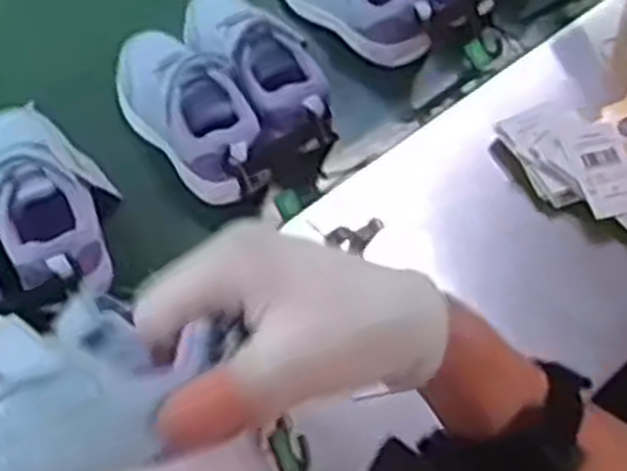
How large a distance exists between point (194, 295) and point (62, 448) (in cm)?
7.9

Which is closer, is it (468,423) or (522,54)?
(468,423)

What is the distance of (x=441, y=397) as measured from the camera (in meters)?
0.412

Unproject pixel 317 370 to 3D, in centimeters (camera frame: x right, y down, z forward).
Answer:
(0.2, 5.1, 35.4)

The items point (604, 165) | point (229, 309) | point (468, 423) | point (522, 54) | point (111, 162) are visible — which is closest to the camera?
point (229, 309)

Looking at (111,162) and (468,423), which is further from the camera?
(111,162)

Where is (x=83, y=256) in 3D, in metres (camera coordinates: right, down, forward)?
(-0.167, 0.015, 0.678)

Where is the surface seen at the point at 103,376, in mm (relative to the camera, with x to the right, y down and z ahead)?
(-74, 50, 331)

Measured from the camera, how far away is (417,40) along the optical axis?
0.809 meters

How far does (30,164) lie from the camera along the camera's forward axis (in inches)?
26.35

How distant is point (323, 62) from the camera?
2.751 ft

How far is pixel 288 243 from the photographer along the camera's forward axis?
1.302 ft

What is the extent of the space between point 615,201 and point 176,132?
0.332 metres

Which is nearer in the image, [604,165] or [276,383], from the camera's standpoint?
[276,383]

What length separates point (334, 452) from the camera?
637 mm

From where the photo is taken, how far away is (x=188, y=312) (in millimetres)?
366

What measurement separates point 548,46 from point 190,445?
563 millimetres

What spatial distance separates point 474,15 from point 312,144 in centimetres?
19.9

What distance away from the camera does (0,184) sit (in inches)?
26.19

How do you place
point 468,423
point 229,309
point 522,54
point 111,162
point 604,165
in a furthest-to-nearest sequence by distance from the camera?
point 111,162 > point 522,54 > point 604,165 > point 468,423 > point 229,309

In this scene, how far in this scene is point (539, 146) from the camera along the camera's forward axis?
2.381 ft

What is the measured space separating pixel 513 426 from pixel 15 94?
0.916 meters

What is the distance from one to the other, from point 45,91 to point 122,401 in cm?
90.9
